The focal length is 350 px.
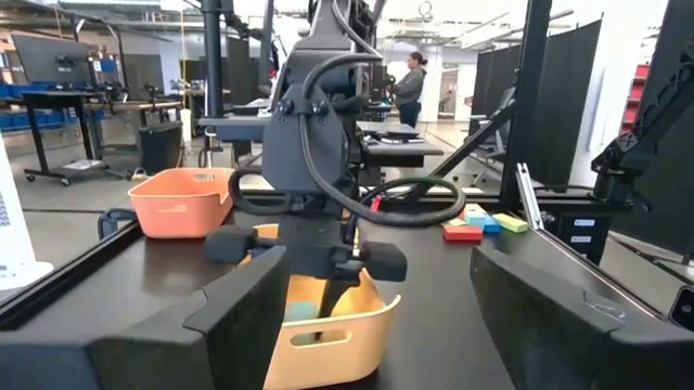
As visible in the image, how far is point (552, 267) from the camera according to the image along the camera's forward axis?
54.1 centimetres

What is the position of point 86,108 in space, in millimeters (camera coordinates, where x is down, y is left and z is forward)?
(-932, 2741, 3608)

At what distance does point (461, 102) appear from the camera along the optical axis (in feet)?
14.015

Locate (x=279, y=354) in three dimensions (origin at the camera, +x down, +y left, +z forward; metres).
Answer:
(0.120, 0.054, 0.268)

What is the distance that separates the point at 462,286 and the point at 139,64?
15.906ft

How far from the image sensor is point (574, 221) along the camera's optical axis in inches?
33.16

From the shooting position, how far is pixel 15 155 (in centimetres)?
372.1

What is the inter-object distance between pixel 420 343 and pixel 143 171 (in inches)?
154.43

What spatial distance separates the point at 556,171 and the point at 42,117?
5067mm

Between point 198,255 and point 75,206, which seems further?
point 75,206

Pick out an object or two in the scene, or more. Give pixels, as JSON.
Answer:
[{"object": "person", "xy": [412, 89]}]

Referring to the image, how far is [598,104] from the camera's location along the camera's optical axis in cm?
266.3

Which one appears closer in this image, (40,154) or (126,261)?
(126,261)

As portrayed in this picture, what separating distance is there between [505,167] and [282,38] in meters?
0.749

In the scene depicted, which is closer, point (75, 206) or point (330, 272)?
point (330, 272)

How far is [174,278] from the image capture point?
46.9 centimetres

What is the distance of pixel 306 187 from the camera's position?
246 millimetres

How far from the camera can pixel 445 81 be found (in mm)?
4231
